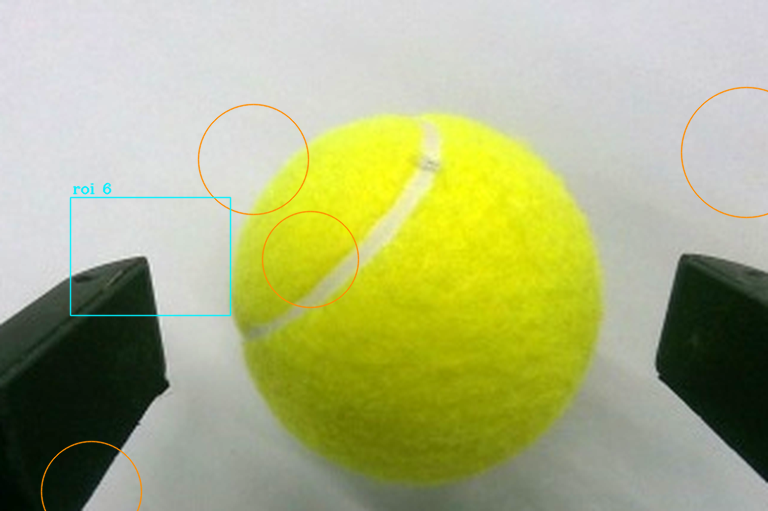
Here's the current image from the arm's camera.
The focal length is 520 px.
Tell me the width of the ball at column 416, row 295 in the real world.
5.9 cm wide.
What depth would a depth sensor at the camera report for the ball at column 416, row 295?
About 6.9 cm.
